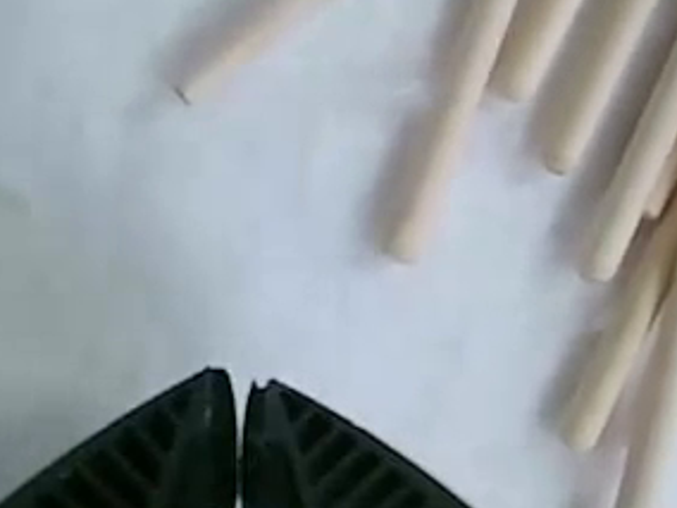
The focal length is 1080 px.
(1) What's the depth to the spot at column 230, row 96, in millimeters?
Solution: Roughly 148 mm.
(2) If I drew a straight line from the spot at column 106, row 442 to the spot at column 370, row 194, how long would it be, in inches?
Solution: Roughly 2.3 in.
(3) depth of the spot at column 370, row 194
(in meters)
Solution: Roughly 0.156 m.
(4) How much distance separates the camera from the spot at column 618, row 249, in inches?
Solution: Roughly 6.5 in.
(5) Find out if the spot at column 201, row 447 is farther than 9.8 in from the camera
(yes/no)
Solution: No.
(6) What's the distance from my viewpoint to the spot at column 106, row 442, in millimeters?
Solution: Roughly 116 mm.
